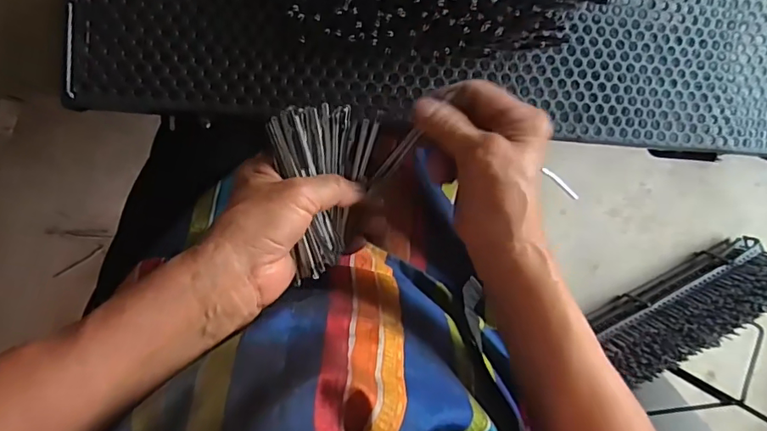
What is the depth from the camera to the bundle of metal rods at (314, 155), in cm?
34.6
